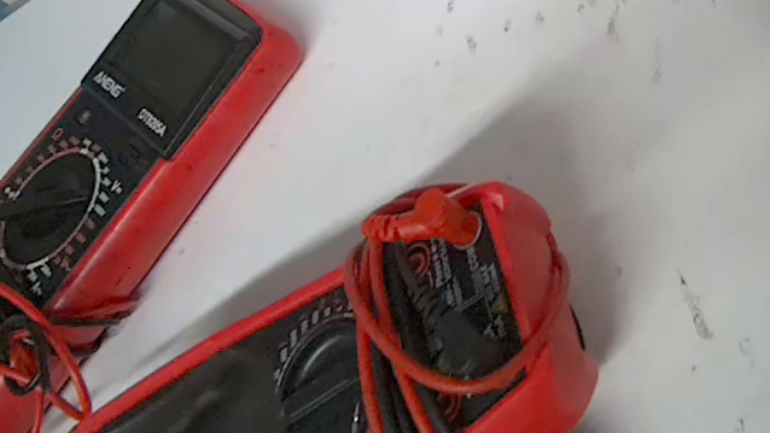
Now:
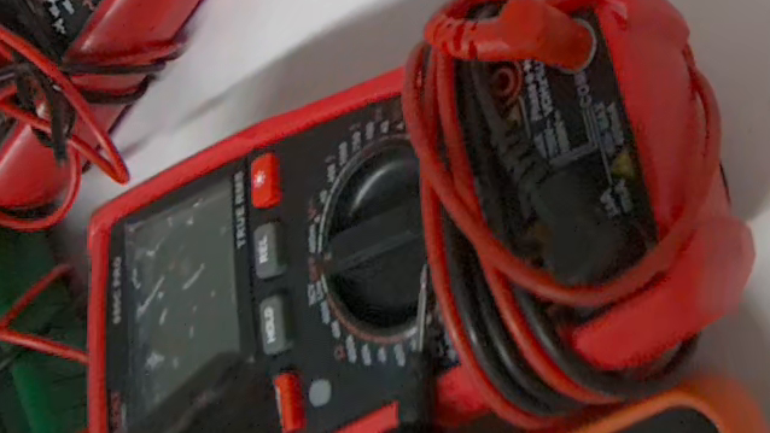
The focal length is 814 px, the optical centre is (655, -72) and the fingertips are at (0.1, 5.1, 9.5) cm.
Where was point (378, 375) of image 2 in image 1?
out of view
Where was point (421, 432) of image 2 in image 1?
out of view
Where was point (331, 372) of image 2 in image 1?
out of view
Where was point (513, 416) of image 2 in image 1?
out of view
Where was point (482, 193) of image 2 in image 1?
[401, 337]
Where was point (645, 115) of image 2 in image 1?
[514, 272]
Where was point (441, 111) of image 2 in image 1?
[373, 284]
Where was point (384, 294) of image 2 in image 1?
out of view
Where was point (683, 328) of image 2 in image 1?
[548, 431]
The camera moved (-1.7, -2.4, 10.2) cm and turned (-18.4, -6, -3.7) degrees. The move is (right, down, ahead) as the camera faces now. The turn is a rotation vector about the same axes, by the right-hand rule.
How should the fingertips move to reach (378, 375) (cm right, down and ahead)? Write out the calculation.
Same point in image 1: out of view, so can't triangulate
Depth ~ 17.4 cm
Right of the camera ~ -6.0 cm
Down from the camera ~ 9.0 cm
Offset = (right, down, depth) - fingertips = (-6.0, 9.0, 17.4) - (0.1, 5.1, 9.5) = (-6.1, 3.9, 7.9) cm
Between the fingers? no
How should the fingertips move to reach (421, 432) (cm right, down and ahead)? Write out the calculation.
Same point in image 1: out of view, so can't triangulate
Depth ~ 15.9 cm
Right of the camera ~ -4.6 cm
Down from the camera ~ 9.2 cm
Offset = (right, down, depth) - fingertips = (-4.6, 9.2, 15.9) - (0.1, 5.1, 9.5) = (-4.7, 4.1, 6.4) cm
Between the fingers? no
